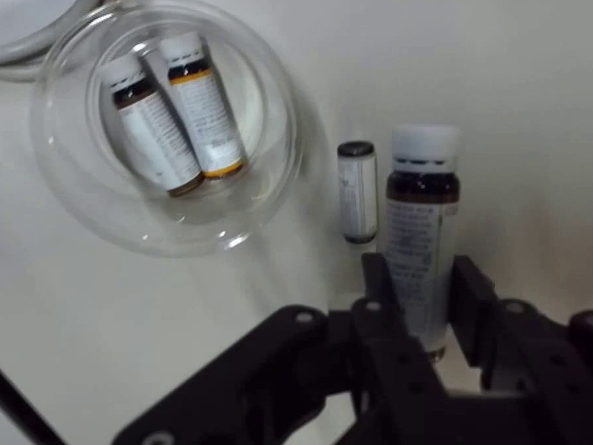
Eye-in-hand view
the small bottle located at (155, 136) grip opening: 2.6 centimetres
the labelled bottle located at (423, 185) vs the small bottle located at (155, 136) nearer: the labelled bottle
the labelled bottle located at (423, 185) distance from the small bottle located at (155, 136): 17.0 centimetres
